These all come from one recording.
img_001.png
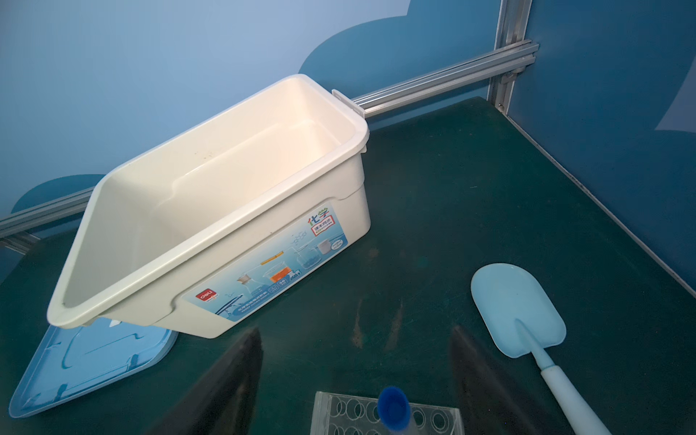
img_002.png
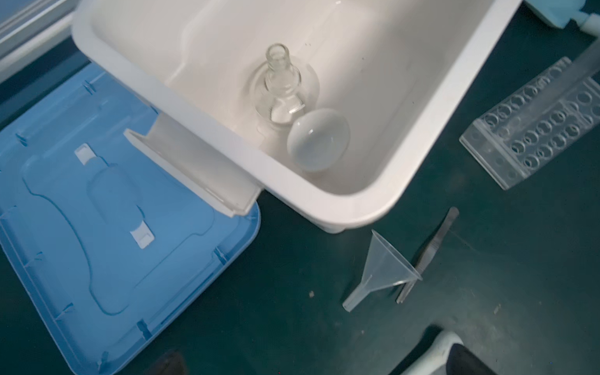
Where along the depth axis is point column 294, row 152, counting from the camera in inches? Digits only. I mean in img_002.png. 10.3
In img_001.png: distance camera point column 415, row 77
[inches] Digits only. 17.9
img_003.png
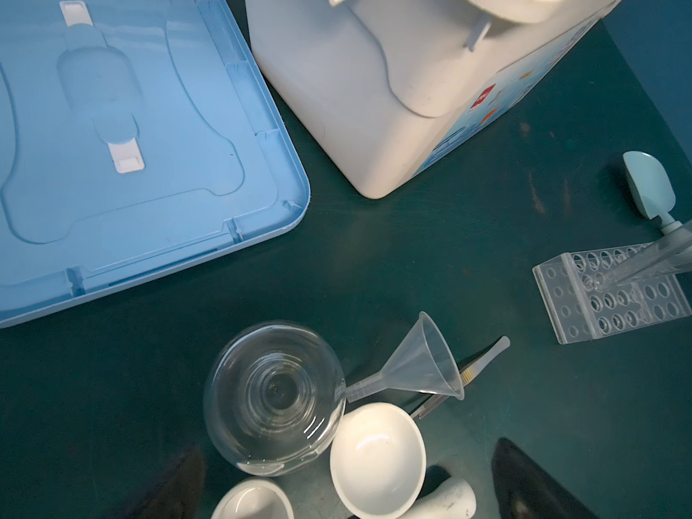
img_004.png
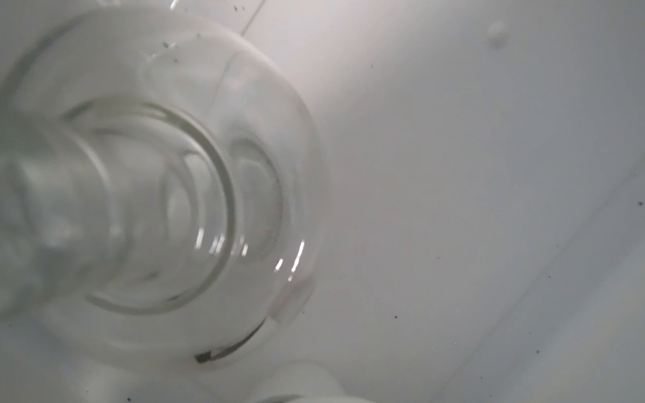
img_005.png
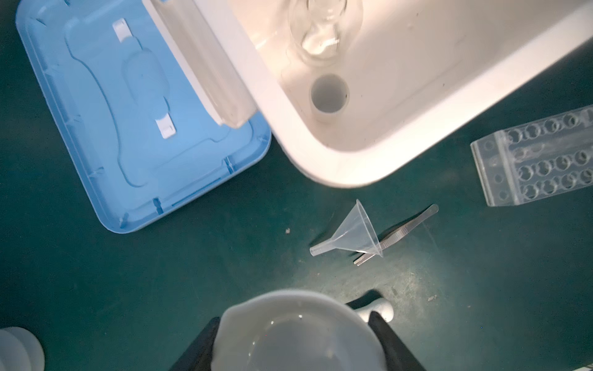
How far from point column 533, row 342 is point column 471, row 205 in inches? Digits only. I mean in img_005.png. 6.4
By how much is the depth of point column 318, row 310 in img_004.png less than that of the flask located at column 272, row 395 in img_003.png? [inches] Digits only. 0.8
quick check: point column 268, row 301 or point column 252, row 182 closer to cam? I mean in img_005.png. point column 268, row 301
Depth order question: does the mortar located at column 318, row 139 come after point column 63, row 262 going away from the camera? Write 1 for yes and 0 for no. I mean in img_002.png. 0
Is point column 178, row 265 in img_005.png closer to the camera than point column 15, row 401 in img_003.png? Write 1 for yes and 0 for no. 0
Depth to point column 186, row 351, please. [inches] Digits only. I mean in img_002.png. 10.7
